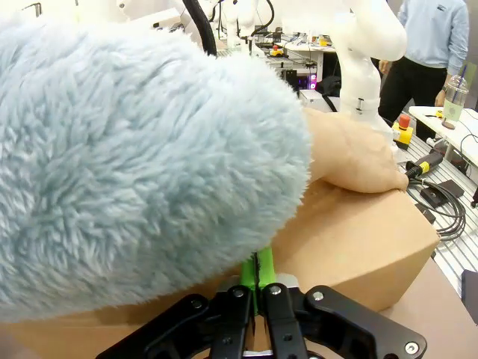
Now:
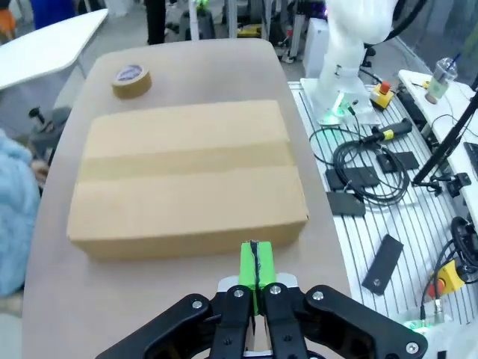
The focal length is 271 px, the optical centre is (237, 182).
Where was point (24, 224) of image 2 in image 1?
out of view
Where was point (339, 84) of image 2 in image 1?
[363, 120]
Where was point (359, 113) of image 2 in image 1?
[388, 150]
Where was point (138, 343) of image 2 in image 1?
on the gripper
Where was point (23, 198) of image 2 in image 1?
out of view
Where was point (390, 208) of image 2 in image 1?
[455, 242]
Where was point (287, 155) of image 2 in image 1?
hidden
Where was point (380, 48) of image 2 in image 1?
hidden
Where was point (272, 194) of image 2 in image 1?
[370, 213]
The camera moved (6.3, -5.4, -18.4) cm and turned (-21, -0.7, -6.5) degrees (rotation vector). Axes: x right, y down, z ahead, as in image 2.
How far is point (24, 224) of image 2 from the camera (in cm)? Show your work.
Match in image 1: out of view, so can't triangulate
Depth ~ 49.2 cm
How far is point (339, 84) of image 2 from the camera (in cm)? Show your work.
Match in image 1: (363, 120)
Lens distortion: too large to triangulate
Depth ~ 74.4 cm
